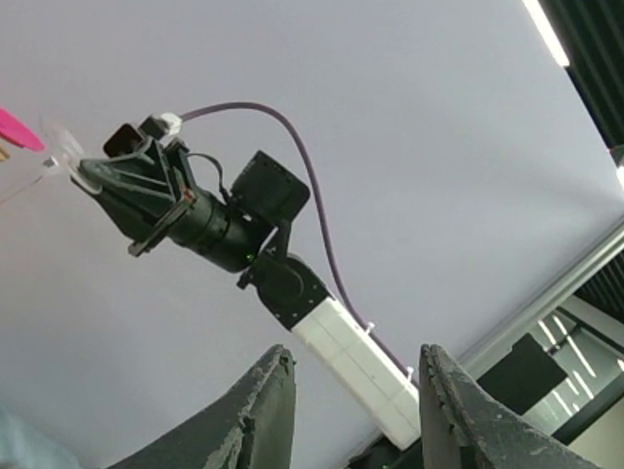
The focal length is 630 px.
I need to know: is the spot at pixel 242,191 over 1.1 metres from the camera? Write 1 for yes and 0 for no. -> 0
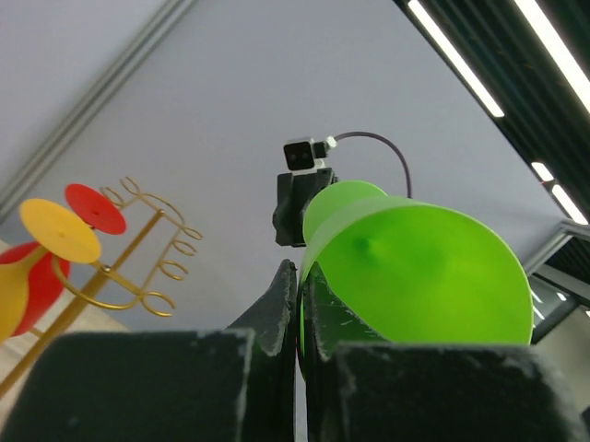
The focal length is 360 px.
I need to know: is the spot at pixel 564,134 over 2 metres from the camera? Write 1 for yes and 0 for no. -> 1
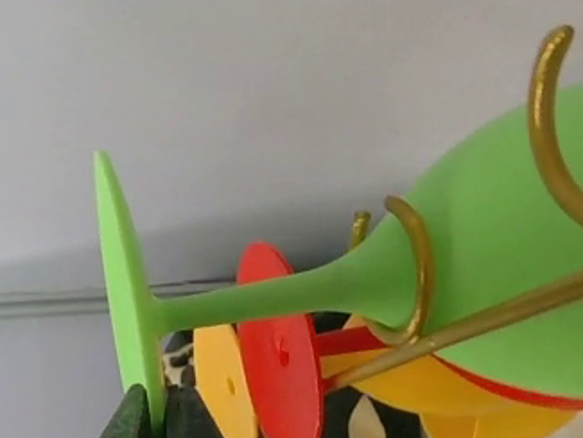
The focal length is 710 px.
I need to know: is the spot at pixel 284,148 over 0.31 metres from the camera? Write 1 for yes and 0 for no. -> 1
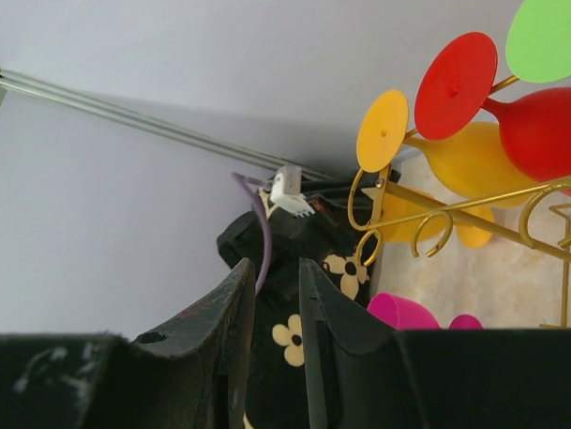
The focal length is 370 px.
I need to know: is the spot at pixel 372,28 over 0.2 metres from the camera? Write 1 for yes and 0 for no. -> 1
